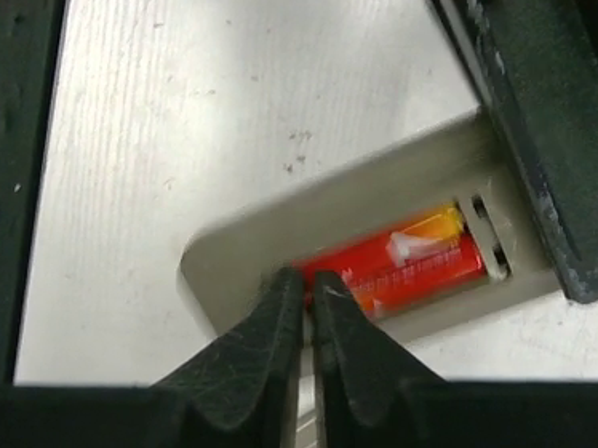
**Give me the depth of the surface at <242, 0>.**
29.9 centimetres.

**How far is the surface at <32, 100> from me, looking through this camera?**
29.6 centimetres.

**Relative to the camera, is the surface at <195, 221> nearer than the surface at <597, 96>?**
No.

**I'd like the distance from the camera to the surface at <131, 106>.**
30.0 centimetres.

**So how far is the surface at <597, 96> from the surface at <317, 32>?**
20.4 centimetres.

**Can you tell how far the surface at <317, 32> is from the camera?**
30.3 centimetres.

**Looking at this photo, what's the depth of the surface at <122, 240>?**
30.6 centimetres.

